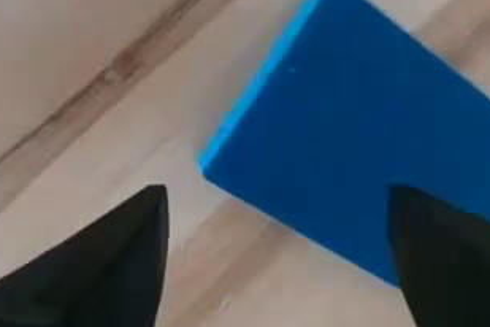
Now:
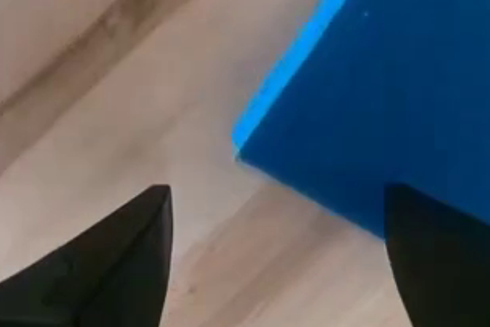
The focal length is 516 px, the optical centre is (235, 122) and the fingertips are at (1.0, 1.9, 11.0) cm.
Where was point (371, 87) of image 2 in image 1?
[299, 124]
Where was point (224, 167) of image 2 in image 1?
[192, 186]
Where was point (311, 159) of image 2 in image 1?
[257, 178]
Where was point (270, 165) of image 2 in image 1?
[229, 183]
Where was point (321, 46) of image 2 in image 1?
[266, 91]
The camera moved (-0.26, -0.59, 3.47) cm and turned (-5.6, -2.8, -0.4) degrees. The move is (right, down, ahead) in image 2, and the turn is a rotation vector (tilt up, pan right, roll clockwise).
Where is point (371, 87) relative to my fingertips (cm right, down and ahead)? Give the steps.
Match in image 1: (299, 124)
Lens distortion: small
Corrected for the turn = (299, 124) rotated by (5.6, 2.8, 0.4) degrees = (325, 74)
Shift in x = 325 - 371 = -46 px
Pixels from centre = 325 - 235 = 90 px
Depth = (focal length * move right - pixels from centre * move ahead) / shift = (516 * (-0.26) - 90 * 3.47) / (-46) = (-134.16 - 312.3) / (-46) = -446.46 / (-46) = 9.7 cm
Right of the camera = (x - centre x) * depth / focal length = (371 - 235) * 9.7 / 516 = 2.6 cm
Down from the camera = (y - centre y) * depth / focal length = (87 - 122) * 9.7 / 516 = -0.7 cm
From the fingertips = (right, down, depth) - fingertips = (2.6, -0.7, 9.7) - (1.0, 1.9, 11.0) = (1.6, -2.6, -1.3) cm
Would the fingertips close on that exact spot? no
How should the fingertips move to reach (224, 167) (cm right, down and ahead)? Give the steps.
Match in image 1: (192, 186)
Lens distortion: small
Corrected for the turn = (192, 186) rotated by (5.6, 2.8, 0.4) degrees = (217, 135)
Shift in y = 135 - 167 = -32 px
Pixels from centre = 135 - 122 = 13 px
Depth = (focal length * move down - pixels from centre * move ahead) / shift = (516 * (-0.59) - 13 * 3.47) / (-32) = (-304.44 - 45.11) / (-32) = -349.55 / (-32) = 10.9 cm
Right of the camera = (x - centre x) * depth / focal length = (224 - 235) * 10.9 / 516 = -0.2 cm
Down from the camera = (y - centre y) * depth / focal length = (167 - 122) * 10.9 / 516 = 1.0 cm
From the fingertips = (right, down, depth) - fingertips = (-0.2, 1.0, 10.9) - (1.0, 1.9, 11.0) = (-1.2, -0.9, -0.1) cm
Would the fingertips close on that exact spot? yes
